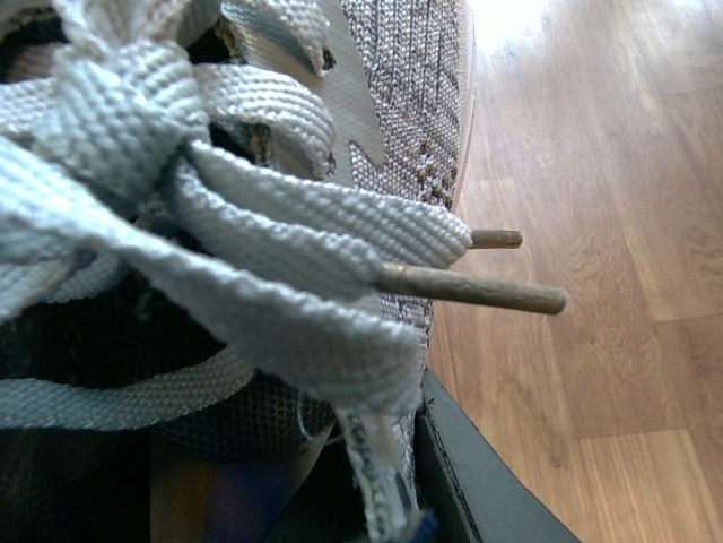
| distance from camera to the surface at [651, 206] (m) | 0.585 |
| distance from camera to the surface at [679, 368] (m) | 0.524 |
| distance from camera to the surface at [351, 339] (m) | 0.058 |
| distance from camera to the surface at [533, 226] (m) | 0.585 |
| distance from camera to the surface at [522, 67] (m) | 0.679 |
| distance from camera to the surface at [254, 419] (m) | 0.077 |
